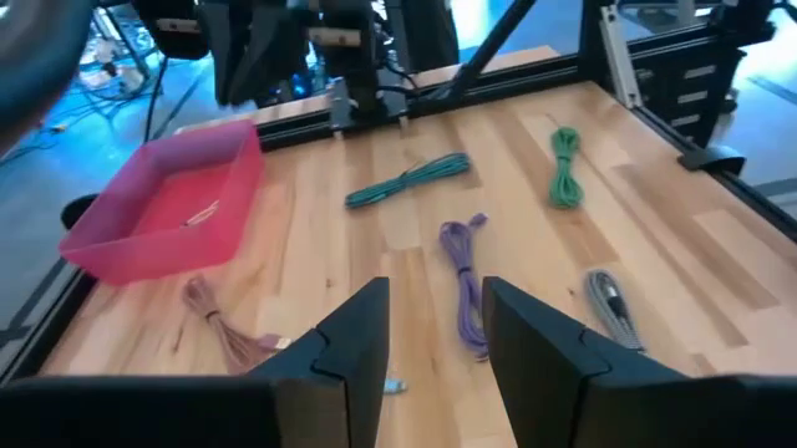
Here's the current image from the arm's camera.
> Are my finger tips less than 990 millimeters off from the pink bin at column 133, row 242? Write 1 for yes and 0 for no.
1
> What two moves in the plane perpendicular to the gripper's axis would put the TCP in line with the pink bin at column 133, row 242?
302 millimeters left, then 107 millimeters down
